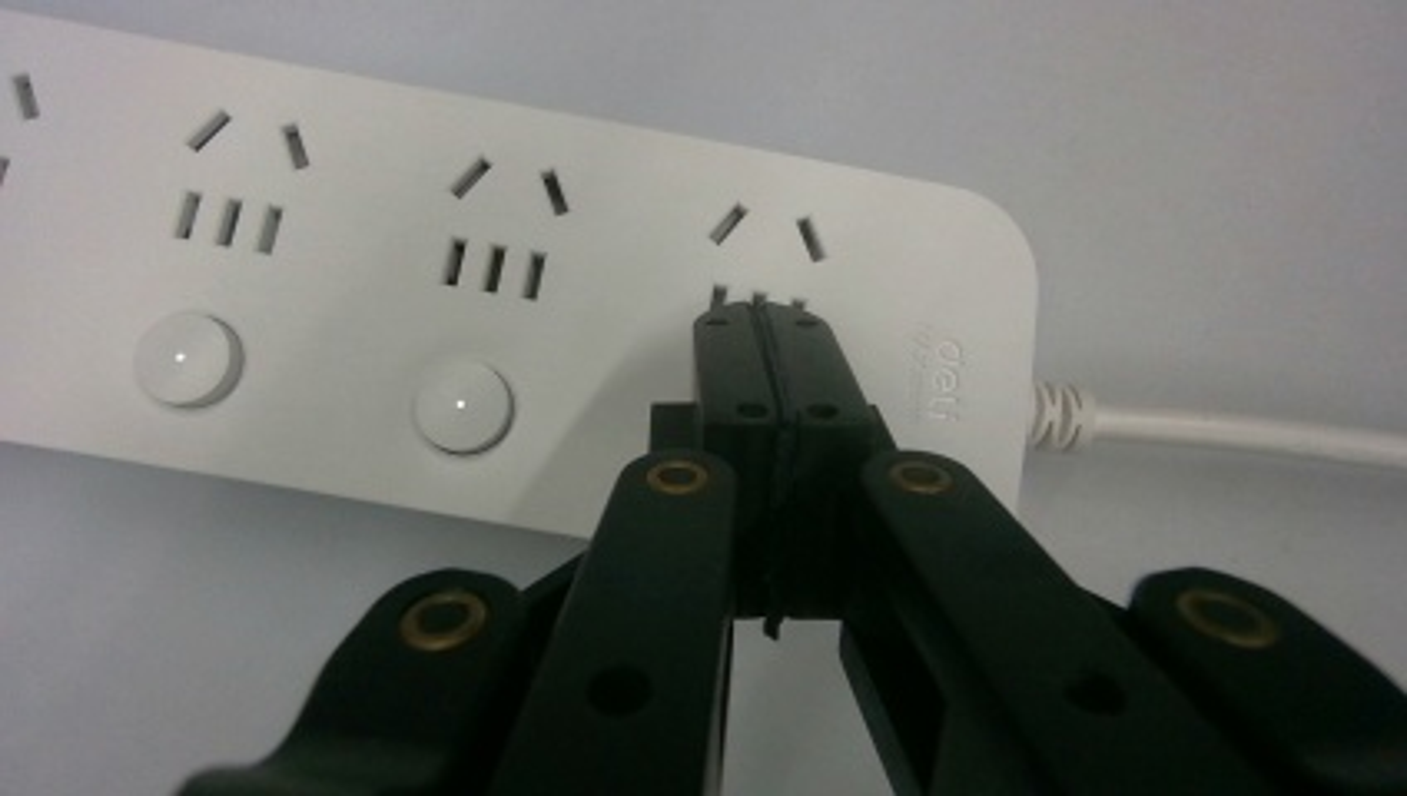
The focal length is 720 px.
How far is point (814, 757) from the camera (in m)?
0.136
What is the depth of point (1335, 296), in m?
0.157
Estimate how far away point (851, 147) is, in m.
0.155
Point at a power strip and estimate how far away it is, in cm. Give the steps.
Location: (360, 283)
Edges: (465, 516), (532, 111)
Apparent size = sqrt((532 - 465)^2 + (516 - 111)^2) = 411 px
Real size: about 6.7 cm
Distance = focal length * real size / apparent size = 720 * 6.7 / 411 = 11.7 cm
